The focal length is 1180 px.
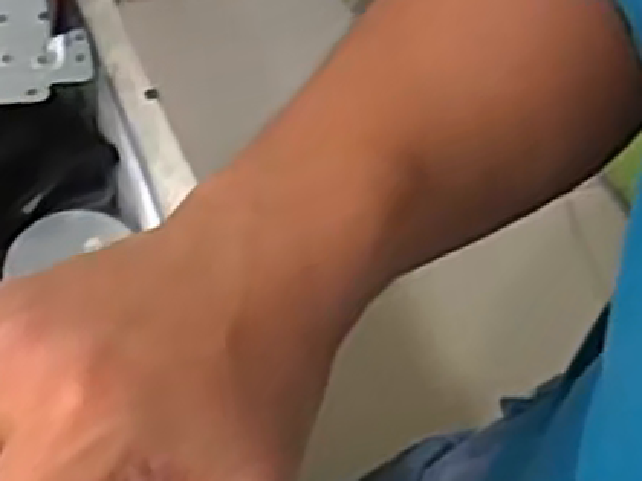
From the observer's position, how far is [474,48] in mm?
391

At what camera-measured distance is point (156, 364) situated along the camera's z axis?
282 millimetres

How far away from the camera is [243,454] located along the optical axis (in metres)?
0.295

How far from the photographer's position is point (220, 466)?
0.290m

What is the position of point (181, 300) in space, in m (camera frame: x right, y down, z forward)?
(-0.035, 0.015, 0.296)

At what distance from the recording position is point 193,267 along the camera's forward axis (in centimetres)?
30.8

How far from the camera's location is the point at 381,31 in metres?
0.402

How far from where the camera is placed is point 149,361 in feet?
0.921

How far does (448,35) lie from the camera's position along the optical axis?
0.394 meters

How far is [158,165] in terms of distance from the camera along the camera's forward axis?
45.2 cm

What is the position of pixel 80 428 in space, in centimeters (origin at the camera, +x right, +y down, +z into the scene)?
(-5.4, 4.3, 26.5)
